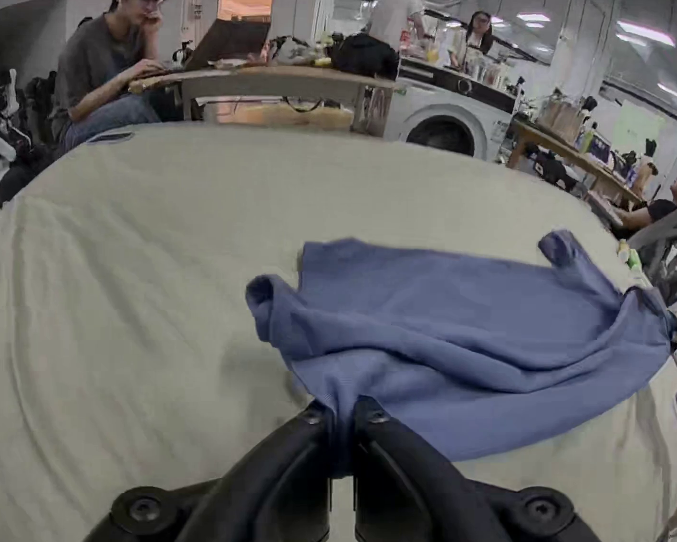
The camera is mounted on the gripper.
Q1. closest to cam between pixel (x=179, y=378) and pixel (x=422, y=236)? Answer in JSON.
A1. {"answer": "pixel (x=179, y=378)"}

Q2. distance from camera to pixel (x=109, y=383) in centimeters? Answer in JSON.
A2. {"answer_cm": 17}

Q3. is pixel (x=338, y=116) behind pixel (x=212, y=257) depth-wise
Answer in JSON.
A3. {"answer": true}

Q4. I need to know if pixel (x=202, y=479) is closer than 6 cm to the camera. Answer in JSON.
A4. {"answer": false}

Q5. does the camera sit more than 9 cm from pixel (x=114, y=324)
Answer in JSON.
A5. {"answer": true}

